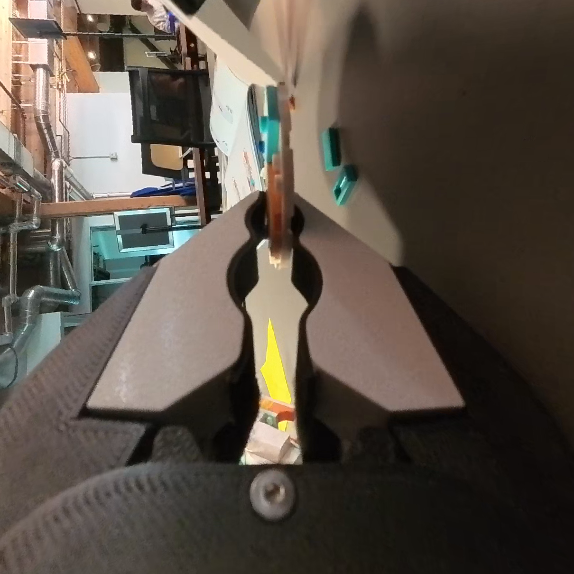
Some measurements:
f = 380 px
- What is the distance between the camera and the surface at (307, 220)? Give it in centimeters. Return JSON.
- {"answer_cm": 11.3}
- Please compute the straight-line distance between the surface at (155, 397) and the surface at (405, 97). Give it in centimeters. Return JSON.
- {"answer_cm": 9.4}
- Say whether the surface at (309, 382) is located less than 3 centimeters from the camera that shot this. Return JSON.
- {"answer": false}
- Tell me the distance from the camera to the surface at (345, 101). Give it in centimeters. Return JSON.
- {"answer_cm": 13.4}
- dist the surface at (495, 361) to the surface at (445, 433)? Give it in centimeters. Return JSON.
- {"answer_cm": 2.0}
